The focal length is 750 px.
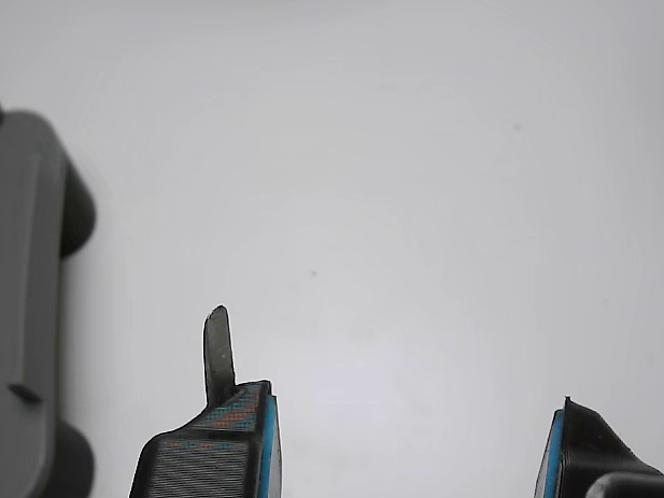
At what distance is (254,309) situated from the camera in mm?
297

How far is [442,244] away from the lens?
306 mm

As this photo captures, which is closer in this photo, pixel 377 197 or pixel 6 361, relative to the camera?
pixel 6 361

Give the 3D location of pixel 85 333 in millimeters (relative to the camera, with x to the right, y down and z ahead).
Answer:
(-104, 35, 295)

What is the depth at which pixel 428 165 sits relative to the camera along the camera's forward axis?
32.3 cm

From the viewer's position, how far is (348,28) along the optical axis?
1.182 feet

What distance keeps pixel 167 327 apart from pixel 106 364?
31mm

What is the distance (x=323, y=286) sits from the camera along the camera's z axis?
30.0cm

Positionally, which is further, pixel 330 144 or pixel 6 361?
pixel 330 144

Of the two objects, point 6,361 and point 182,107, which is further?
point 182,107

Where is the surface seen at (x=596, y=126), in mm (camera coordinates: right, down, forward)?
(126, -59, 330)

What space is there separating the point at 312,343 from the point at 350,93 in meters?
0.123

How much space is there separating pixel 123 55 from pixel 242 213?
12.0 centimetres

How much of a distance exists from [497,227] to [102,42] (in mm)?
226

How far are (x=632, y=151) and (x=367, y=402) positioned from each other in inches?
6.78

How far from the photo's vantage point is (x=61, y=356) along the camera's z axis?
291 millimetres

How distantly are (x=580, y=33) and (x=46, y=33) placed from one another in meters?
0.294

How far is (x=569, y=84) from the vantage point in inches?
13.43

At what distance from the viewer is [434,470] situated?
0.265m

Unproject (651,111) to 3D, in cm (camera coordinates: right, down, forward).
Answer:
(16.0, -7.0, 33.3)

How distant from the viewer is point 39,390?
229 millimetres
